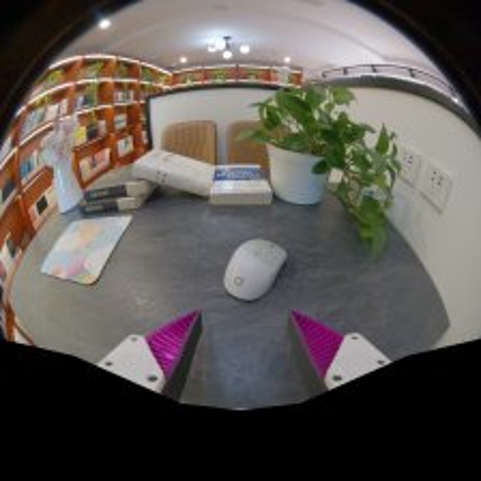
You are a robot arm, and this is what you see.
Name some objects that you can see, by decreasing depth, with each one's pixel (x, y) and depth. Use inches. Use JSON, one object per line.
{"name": "brown chair", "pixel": [196, 140], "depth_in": 44.9}
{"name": "brown chair", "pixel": [245, 153], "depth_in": 38.5}
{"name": "book", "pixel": [232, 183], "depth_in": 17.5}
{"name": "book", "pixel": [175, 170], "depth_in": 16.4}
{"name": "book", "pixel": [121, 181], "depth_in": 15.9}
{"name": "book", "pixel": [99, 205], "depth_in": 15.6}
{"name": "white vase", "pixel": [293, 179], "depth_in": 15.3}
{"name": "potted green plant", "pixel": [312, 144], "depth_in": 11.9}
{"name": "white computer mouse", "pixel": [254, 267], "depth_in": 9.2}

